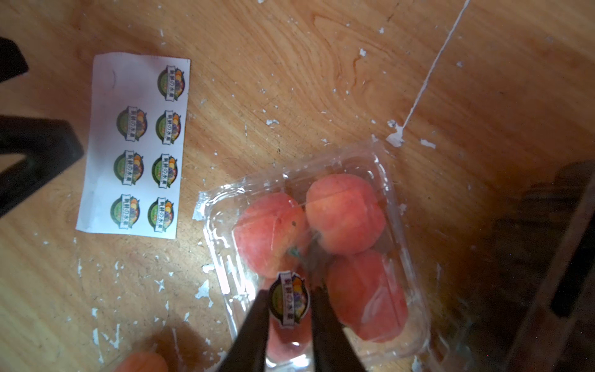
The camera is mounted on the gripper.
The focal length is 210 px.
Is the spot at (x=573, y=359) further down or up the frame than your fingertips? Down.
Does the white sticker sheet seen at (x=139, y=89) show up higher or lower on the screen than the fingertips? Higher.
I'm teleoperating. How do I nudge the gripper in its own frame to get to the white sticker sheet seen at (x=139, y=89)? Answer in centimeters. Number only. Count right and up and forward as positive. [-11.1, 7.6, 9.9]
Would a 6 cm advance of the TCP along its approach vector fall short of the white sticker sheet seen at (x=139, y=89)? Yes.
